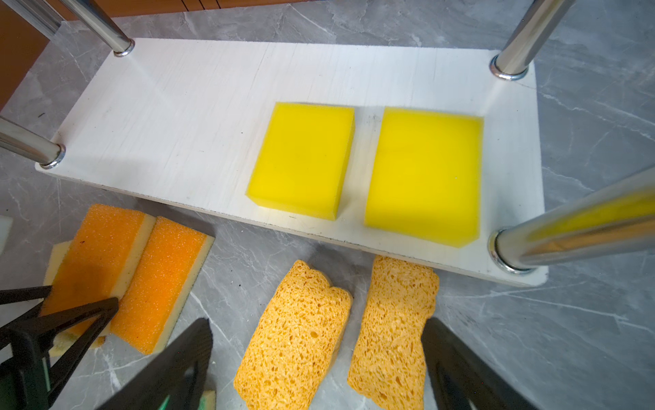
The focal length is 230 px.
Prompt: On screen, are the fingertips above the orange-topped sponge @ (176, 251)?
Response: No

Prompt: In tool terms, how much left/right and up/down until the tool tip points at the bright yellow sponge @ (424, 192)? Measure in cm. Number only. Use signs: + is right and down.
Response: 7.1, -2.2

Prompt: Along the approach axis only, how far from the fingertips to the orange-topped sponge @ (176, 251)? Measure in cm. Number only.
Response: 13.9

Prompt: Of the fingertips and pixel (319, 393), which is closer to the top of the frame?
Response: The fingertips

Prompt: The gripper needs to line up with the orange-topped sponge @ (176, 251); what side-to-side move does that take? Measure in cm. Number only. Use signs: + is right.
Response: -15.3

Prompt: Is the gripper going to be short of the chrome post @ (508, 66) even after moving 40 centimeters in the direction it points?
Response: No

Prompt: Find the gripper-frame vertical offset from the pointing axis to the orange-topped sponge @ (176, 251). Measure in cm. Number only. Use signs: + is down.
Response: 7.3

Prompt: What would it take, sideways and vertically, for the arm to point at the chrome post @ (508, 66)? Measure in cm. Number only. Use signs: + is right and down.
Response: 16.7, -9.4

